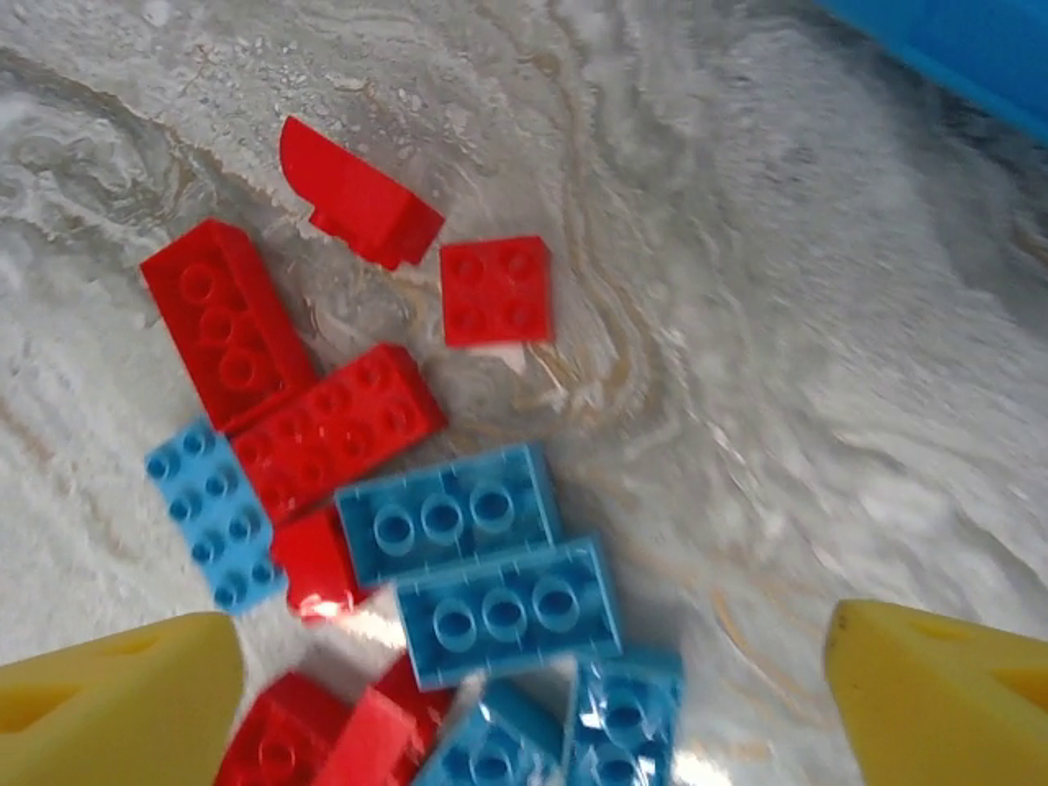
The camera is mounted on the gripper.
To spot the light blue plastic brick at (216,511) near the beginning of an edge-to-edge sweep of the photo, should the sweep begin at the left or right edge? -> left
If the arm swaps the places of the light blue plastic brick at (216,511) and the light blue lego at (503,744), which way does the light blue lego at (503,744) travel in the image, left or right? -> left
